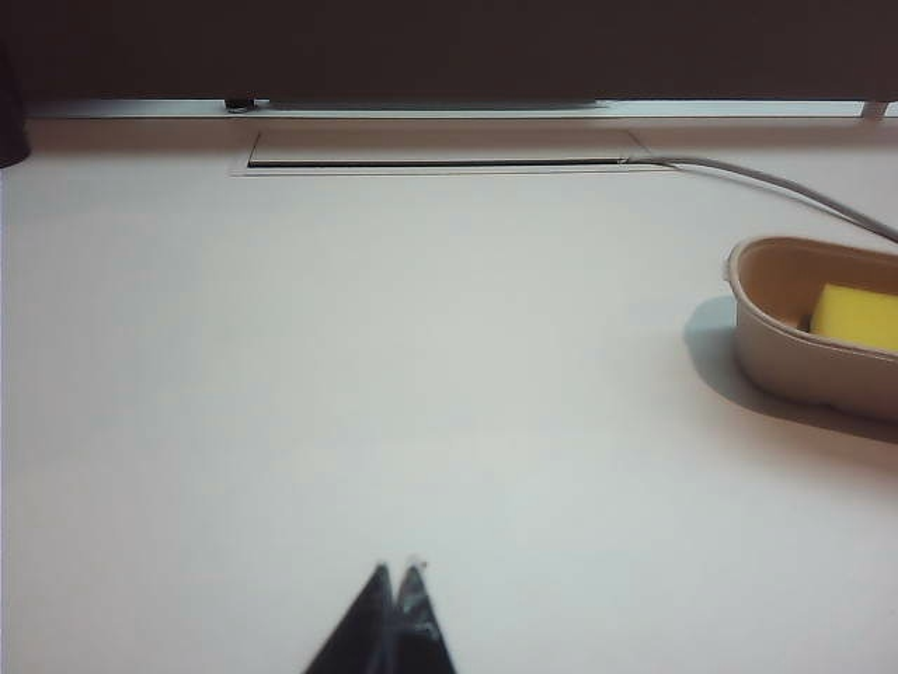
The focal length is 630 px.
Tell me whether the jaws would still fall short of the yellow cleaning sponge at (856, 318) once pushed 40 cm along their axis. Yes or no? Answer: No.
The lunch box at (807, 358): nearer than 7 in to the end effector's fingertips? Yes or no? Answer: No.
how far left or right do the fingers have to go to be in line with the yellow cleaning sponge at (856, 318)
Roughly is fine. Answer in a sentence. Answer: I need to move sideways to line up with the yellow cleaning sponge at (856, 318), and the move is 21 cm right.
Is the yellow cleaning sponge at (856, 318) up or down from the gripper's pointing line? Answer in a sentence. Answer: In the gripper frame, pointing straight at the yellow cleaning sponge at (856, 318) requires the gripper to move down.
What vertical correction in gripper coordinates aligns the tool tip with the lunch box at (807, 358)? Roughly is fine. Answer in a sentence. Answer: The gripper's vertical error to the lunch box at (807, 358), expressed in its own frame, is 7 cm down.
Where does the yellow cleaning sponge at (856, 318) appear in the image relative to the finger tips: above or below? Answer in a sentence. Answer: In the image, the yellow cleaning sponge at (856, 318) is above the finger tips.
